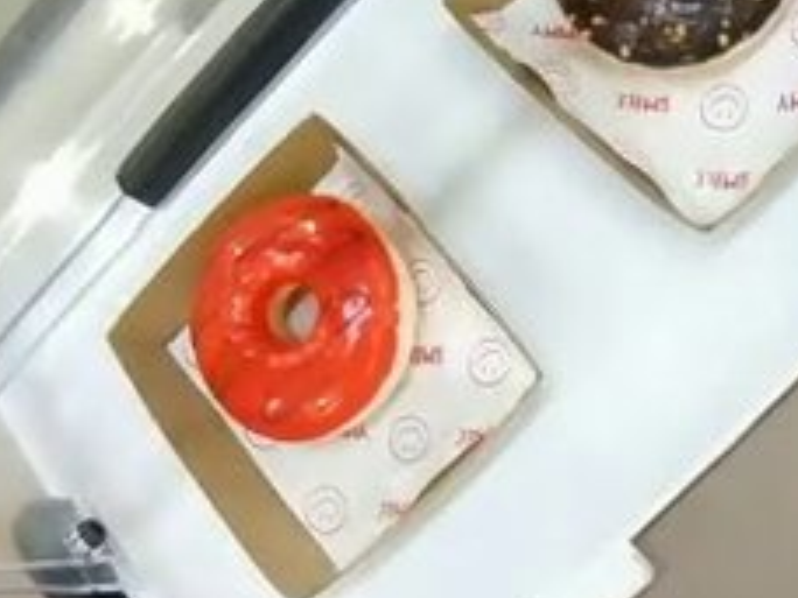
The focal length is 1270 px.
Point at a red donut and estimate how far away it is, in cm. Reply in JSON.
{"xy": [306, 292], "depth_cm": 47.8}
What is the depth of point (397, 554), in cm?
47.5
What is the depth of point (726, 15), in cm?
44.0
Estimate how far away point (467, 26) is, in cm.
47.4
